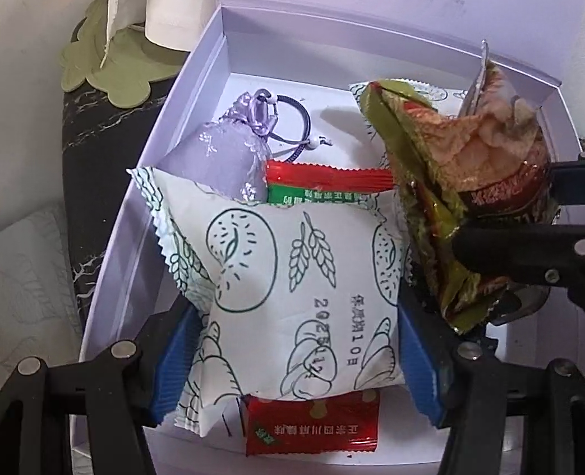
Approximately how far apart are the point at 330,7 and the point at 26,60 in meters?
0.391

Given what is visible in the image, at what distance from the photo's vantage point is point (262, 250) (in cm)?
10.7

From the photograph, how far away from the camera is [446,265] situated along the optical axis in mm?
124

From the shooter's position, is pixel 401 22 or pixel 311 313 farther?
pixel 401 22

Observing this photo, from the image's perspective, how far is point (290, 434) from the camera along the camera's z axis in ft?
0.489

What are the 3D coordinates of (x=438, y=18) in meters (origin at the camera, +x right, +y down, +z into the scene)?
(0.094, -0.136, 0.173)

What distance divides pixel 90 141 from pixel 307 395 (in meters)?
0.217

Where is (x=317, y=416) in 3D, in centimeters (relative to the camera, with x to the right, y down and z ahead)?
(1.1, 8.8, 15.2)

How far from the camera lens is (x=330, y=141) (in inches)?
8.15

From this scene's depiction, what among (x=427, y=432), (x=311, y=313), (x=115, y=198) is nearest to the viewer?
(x=311, y=313)

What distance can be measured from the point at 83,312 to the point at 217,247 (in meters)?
0.127

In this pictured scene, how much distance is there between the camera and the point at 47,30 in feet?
0.907

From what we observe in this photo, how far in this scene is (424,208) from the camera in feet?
0.405

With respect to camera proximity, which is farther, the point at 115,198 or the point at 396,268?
the point at 115,198

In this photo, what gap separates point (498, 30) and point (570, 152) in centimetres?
9.2

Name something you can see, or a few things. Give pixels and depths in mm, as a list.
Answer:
- bread pack [291,291]: 108 mm

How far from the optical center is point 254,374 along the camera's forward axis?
0.347 ft

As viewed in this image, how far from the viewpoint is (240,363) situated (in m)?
0.105
